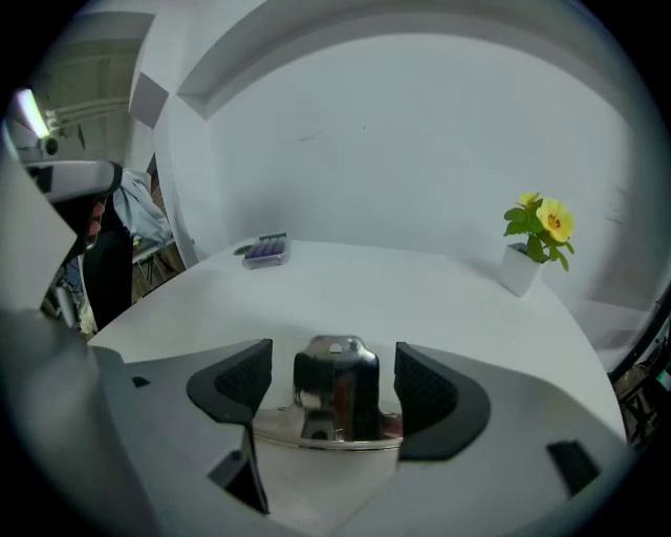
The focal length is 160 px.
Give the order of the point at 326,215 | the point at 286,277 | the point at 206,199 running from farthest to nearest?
1. the point at 206,199
2. the point at 326,215
3. the point at 286,277

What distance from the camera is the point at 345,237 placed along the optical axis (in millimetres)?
501

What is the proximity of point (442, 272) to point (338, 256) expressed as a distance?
0.21 metres

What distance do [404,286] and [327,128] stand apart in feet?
1.50

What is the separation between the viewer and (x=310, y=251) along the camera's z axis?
1.202ft

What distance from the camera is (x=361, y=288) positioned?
0.767 ft

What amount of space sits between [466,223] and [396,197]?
19.9 cm

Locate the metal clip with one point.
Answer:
[337,390]

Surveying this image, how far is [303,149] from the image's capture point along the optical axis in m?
0.42

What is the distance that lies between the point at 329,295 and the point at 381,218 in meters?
0.30

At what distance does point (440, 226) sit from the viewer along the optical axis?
0.37m

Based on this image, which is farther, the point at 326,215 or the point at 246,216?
the point at 246,216

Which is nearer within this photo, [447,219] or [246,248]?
[447,219]

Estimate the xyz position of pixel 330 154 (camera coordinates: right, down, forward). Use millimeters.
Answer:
(-17, -314, 397)

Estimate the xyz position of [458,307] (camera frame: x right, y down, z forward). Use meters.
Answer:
(0.165, 0.058, 0.179)

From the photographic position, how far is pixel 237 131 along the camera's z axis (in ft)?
1.51

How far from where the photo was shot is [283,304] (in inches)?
8.38

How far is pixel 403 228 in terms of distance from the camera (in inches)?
16.43
